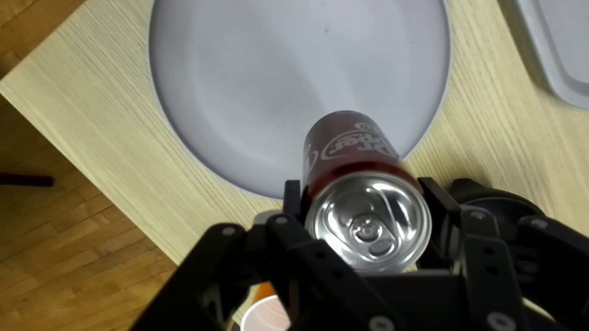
**closest to cam between the dark red Dr Pepper can at pixel (347, 142) and the spot at pixel (233, 237)?
A: the spot at pixel (233, 237) B: the dark red Dr Pepper can at pixel (347, 142)**
A: the spot at pixel (233, 237)

**Compute the depth of the round light-grey plate at pixel (276, 91) in camera coordinates.
A: 31.9 cm B: 20.7 cm**
A: 31.9 cm

**Please compare the spot at pixel (60, 276) and the spot at pixel (219, 71) and say which is nearer to the camera.
A: the spot at pixel (60, 276) B: the spot at pixel (219, 71)**
B: the spot at pixel (219, 71)

**I'm trying to tell which is farther from the camera, the spot at pixel (225, 141) or the spot at pixel (75, 266).
A: the spot at pixel (75, 266) B: the spot at pixel (225, 141)**
A: the spot at pixel (75, 266)

**Between the spot at pixel (419, 277) and the spot at pixel (523, 139), what's closest to the camera?
A: the spot at pixel (523, 139) B: the spot at pixel (419, 277)**
B: the spot at pixel (419, 277)

